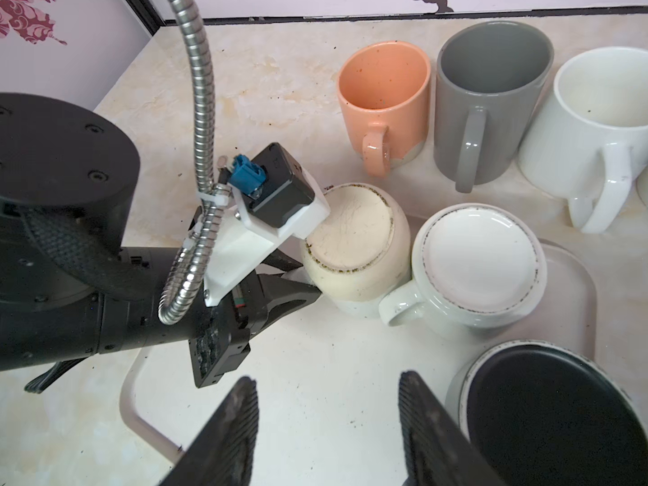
> If you cut out the grey mug at 496,57 and the orange speckled mug at 385,76 and pasted them in a row keeping their left-to-right order, which would be leftmost, the grey mug at 496,57 or the orange speckled mug at 385,76?
(a) the orange speckled mug
(b) the grey mug
a
> Sweeping the white ceramic mug at 613,107 away from the grey mug at 496,57 means moving it which way in the image, left or right?
(a) right
(b) left
a
> If the wrist camera were rolled a full turn about its viewing axis before the shot, which side of the white ceramic mug at 613,107 would the orange speckled mug at 385,76 appear on, right or left?
(a) right
(b) left
b
